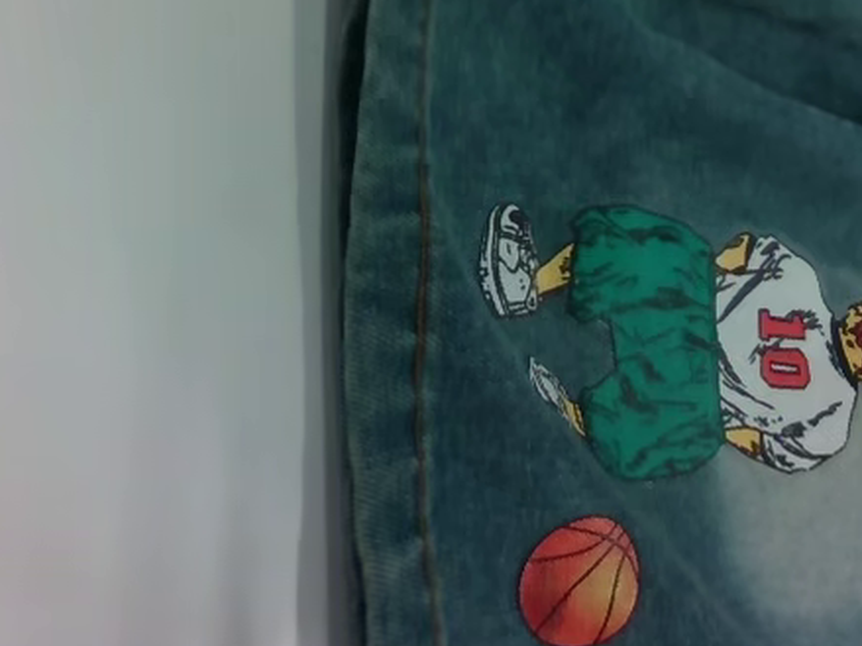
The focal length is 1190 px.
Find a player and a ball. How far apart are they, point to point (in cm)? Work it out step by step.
Player: pixel (733, 354), depth ~ 29.4 cm
Ball: pixel (582, 578), depth ~ 23.9 cm
Gap in the image plane ~ 6.1 cm
Depth gap = 29.4 - 23.9 = 5.5 cm
Straight-line distance = sqrt(gap in the image plane**2 + depth gap**2) = sqrt(6.1**2 + 5.5**2) = 8.2 cm
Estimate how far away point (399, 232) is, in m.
0.224
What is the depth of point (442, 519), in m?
0.218
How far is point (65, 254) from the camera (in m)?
0.185
